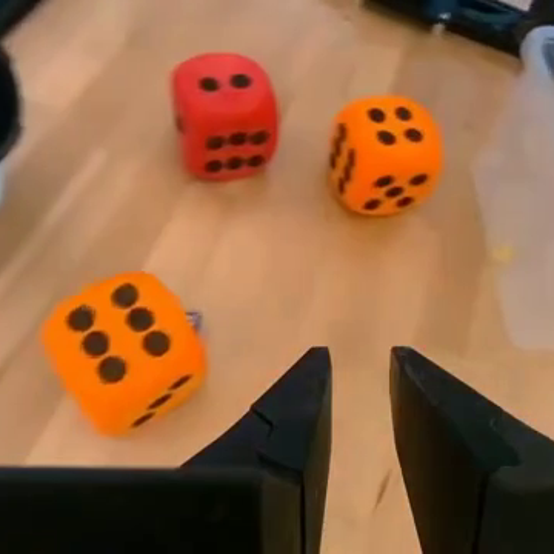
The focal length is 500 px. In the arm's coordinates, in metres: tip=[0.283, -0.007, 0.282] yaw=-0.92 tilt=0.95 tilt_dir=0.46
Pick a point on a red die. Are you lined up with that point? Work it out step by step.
Red die: pixel (226, 113)
Going straight down, the gripper lands at: (221, 531)
Error right in the picture ≈ -0.033 m
Error up in the picture ≈ 0.318 m
Picture right, in the arm's axes = (cos(yaw), sin(yaw)) = (cos(-0.92), sin(-0.92)) = (0.606, -0.796)
Picture up, in the arm's axes = (-sin(yaw), cos(yaw)) = (0.796, 0.606)
Move = error right × picture right + error up × picture up = -0.033 × (0.606, -0.796) + 0.318 × (0.796, 0.606) = (0.233, 0.219) m
Goal = tip + move = (0.283, -0.007) + (0.233, 0.219) = (0.516, 0.212) m
Length of the move = √(0.233² + 0.219²) = 0.320 m
Lined up (within 0.02 m)? 0.320 ≥ 0.02, so no
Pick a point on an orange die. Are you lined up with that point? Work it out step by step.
Orange die: pixel (123, 347)
Going straight down, the gripper lands at: (221, 531)
Error right in the picture ≈ -0.077 m
Error up in the picture ≈ 0.097 m
Picture right, in the arm's axes = (cos(yaw), sin(yaw)) = (cos(-0.92), sin(-0.92)) = (0.606, -0.796)
Picture up, in the arm's axes = (-sin(yaw), cos(yaw)) = (0.796, 0.606)
Move = error right × picture right + error up × picture up = -0.077 × (0.606, -0.796) + 0.097 × (0.796, 0.606) = (0.031, 0.120) m
Goal = tip + move = (0.283, -0.007) + (0.031, 0.120) = (0.314, 0.113) m
Length of the move = √(0.031² + 0.120²) = 0.124 m
Lined up (within 0.02 m)? 0.124 ≥ 0.02, so no
